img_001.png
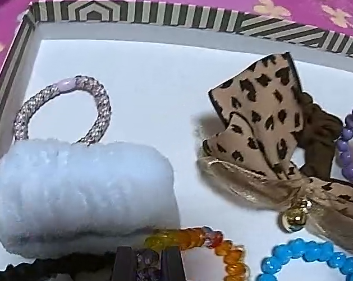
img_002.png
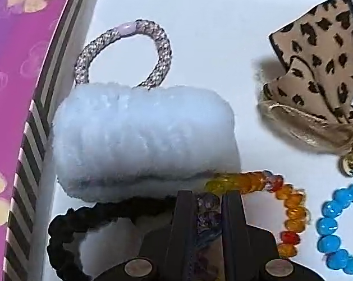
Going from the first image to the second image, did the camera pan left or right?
Left.

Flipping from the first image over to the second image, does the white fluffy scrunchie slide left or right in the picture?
Right.

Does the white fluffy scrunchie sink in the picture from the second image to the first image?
Yes.

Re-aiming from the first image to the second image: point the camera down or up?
Down.

